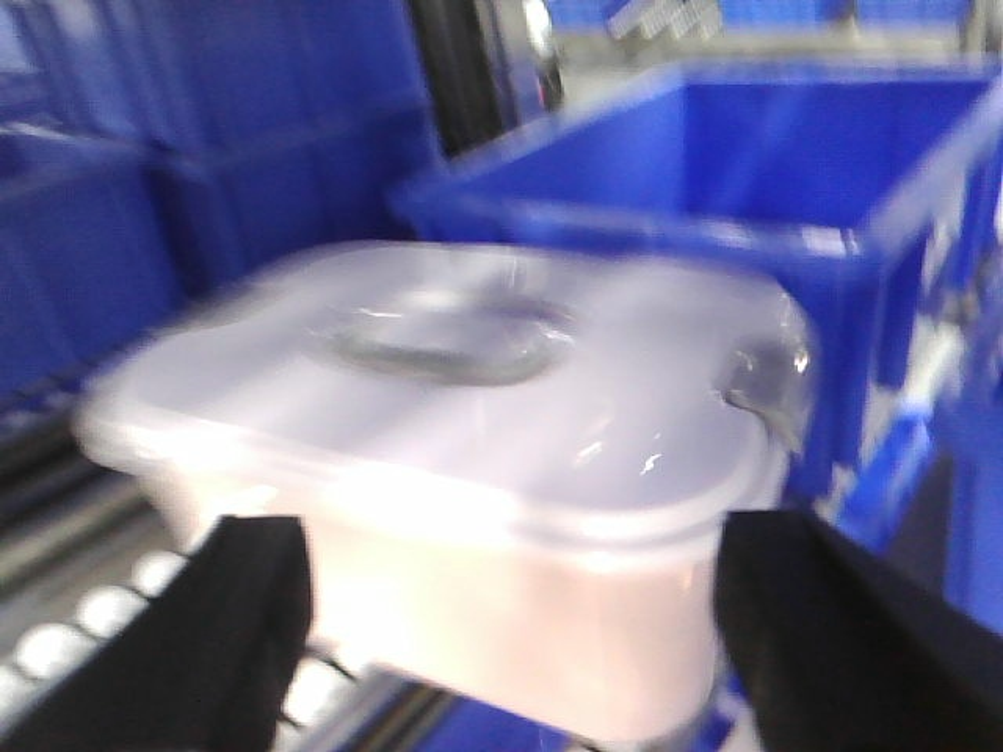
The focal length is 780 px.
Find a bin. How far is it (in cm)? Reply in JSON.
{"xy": [470, 425], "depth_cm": 29.6}
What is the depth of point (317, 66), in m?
0.744
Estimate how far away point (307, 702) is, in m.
0.388
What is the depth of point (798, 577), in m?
0.094
